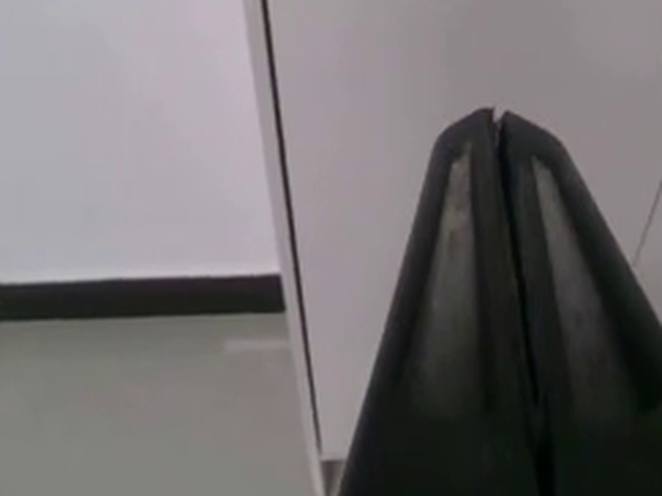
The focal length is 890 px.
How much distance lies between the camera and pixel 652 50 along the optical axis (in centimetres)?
46.1

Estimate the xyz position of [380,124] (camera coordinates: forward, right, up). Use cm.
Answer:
(49.5, 2.8, 6.9)

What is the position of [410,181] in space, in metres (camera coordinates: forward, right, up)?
(0.532, 0.047, 0.040)

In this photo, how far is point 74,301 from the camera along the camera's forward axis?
108.2 centimetres

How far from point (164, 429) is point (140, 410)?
0.038 m

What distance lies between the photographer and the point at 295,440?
1.008m

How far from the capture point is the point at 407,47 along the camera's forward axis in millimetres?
453

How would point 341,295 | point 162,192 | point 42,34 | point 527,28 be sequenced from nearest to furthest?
point 527,28 < point 341,295 < point 42,34 < point 162,192

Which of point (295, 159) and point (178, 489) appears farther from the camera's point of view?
point (178, 489)

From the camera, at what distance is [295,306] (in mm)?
623

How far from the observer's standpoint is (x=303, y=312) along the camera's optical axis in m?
0.631

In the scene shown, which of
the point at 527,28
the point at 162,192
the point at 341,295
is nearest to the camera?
the point at 527,28

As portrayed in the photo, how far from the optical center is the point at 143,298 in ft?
3.538

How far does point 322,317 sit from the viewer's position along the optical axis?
0.640 metres

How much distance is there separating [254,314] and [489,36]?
70.0cm

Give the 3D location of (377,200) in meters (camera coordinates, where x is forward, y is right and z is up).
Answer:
(0.544, 0.029, 0.030)

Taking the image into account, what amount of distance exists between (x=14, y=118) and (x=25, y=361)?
1.077ft

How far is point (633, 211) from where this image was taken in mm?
569

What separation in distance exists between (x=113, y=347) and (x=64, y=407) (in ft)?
0.276

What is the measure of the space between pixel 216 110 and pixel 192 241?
19.8cm

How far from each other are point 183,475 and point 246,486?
0.069 meters

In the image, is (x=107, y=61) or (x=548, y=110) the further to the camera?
(x=107, y=61)

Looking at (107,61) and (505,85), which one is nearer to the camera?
(505,85)
